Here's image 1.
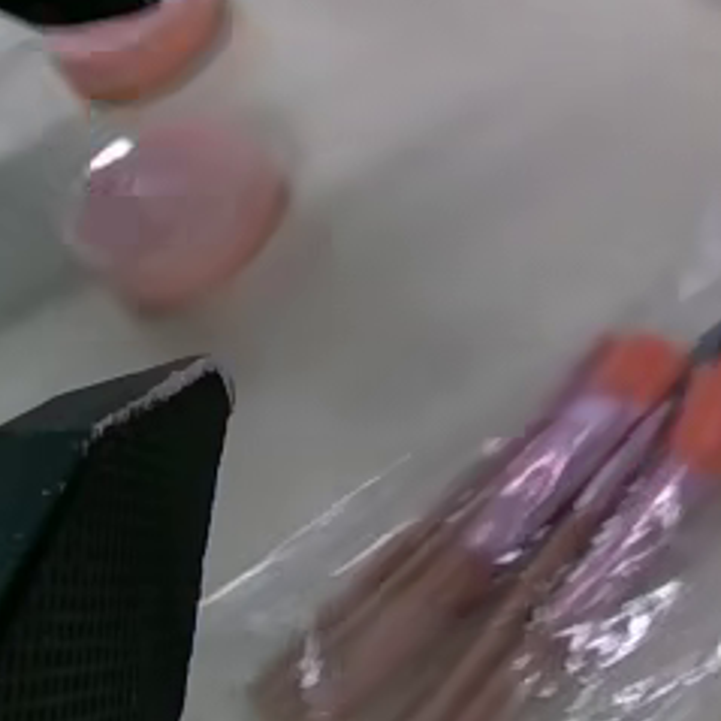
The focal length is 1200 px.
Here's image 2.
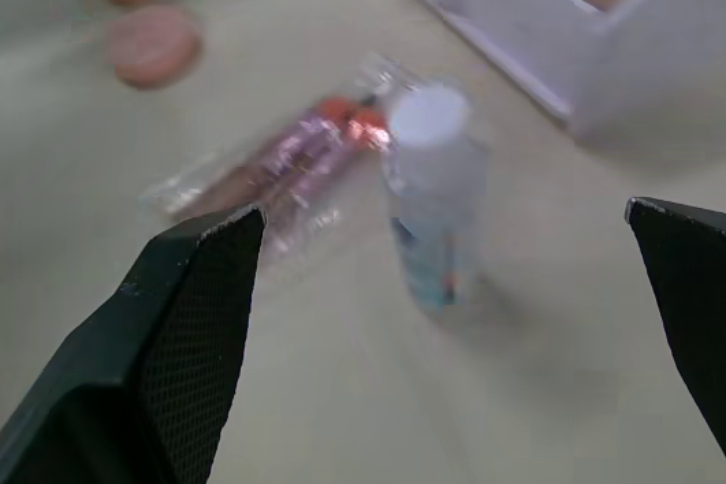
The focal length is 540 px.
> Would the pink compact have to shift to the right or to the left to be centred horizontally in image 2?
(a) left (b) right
b
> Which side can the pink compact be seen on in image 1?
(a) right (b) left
b
